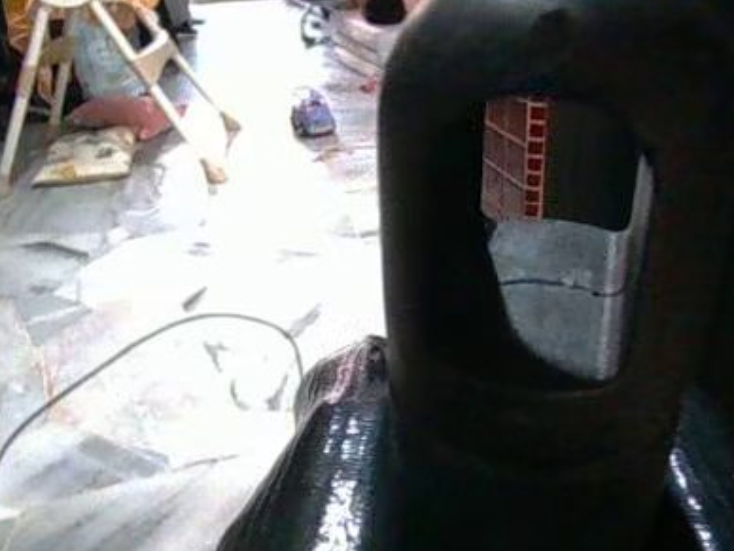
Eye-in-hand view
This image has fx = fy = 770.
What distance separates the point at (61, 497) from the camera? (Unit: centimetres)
122 cm.

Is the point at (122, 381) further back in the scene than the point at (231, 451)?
Yes.

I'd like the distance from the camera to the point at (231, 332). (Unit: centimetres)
161 cm.

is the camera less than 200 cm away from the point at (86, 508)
Yes.

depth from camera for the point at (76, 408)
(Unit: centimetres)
142 cm.

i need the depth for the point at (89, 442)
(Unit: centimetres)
133 cm.

